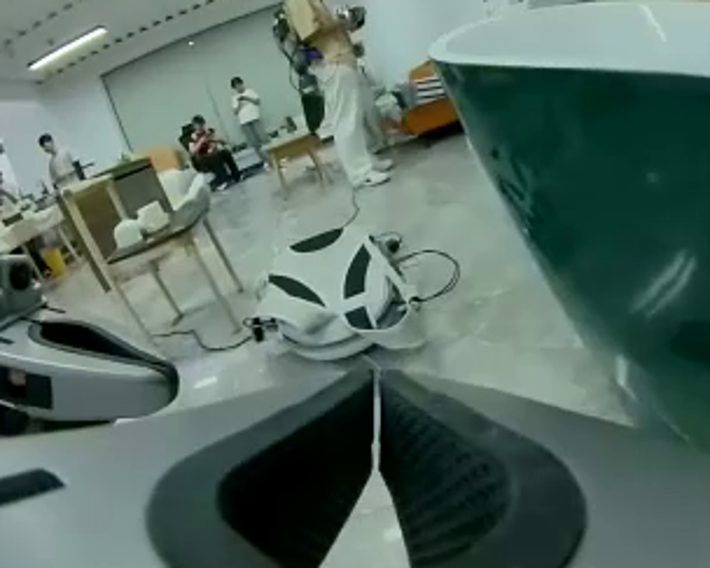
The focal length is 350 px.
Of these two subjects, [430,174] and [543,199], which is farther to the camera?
[430,174]

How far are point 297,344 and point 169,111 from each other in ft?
16.926

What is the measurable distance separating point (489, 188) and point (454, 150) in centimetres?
96.0

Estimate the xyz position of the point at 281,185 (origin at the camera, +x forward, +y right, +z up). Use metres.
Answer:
(3.475, -0.764, 0.979)

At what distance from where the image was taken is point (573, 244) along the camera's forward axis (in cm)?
38.1

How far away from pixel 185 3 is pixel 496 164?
5562 mm

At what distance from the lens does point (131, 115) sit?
439.7 centimetres

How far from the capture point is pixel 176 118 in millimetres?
4531

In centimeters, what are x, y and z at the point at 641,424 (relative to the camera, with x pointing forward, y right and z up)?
(50.6, 47.5, -26.7)

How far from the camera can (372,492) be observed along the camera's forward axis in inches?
24.78

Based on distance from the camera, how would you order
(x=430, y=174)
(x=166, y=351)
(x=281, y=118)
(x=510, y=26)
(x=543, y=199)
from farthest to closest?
(x=281, y=118) > (x=430, y=174) > (x=166, y=351) > (x=510, y=26) > (x=543, y=199)

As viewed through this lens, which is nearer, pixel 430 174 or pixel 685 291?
pixel 685 291

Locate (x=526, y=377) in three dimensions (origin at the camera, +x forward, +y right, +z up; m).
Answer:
(0.703, 0.350, -0.206)

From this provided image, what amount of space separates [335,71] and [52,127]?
5190 mm

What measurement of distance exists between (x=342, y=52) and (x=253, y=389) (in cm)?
207.0

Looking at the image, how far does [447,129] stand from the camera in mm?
3007

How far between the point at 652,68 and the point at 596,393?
2.011ft

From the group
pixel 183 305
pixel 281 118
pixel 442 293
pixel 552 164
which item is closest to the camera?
pixel 552 164

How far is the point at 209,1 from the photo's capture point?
12.303ft

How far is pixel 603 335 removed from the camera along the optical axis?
44.5 centimetres

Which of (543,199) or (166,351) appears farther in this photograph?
(166,351)

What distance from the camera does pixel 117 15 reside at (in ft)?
10.669

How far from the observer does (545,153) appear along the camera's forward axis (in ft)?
1.070
